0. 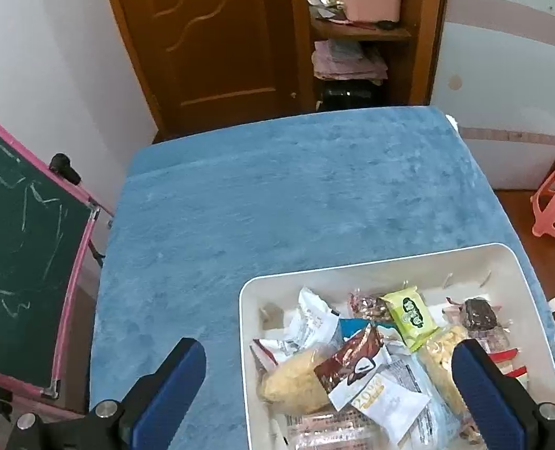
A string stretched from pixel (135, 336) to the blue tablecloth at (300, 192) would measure three hundred twenty-eight millimetres.
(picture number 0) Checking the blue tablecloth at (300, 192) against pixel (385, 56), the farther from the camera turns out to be pixel (385, 56).
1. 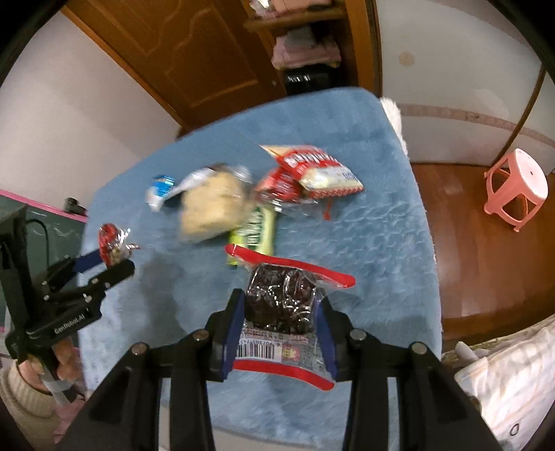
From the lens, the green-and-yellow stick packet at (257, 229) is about one hundred ninety-three millimetres away.
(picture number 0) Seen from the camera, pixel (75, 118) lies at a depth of one thousand fifty-six millimetres.
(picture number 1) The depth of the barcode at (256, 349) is one hundred twenty-two millimetres.
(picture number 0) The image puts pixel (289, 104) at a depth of one thousand six hundred seventy-eight millimetres.
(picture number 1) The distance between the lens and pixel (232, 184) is one hundred ninety-six millimetres.
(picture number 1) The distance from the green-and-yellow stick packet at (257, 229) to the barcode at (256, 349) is one hundred seven millimetres.
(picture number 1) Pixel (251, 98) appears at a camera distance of one thousand one hundred eighty-five millimetres.
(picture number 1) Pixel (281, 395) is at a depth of one hundred fifty-six millimetres.
